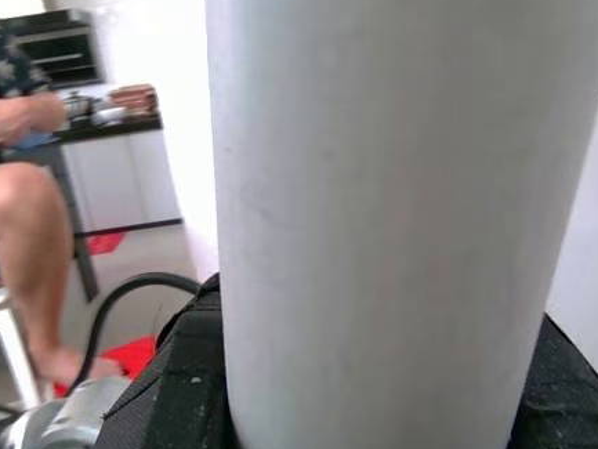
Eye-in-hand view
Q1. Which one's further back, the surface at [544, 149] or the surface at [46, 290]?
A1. The surface at [46, 290]

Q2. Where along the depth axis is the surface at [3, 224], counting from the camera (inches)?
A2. 36.7 in

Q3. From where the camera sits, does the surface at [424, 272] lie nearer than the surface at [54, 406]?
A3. Yes

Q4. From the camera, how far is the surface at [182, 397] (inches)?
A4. 2.5 in

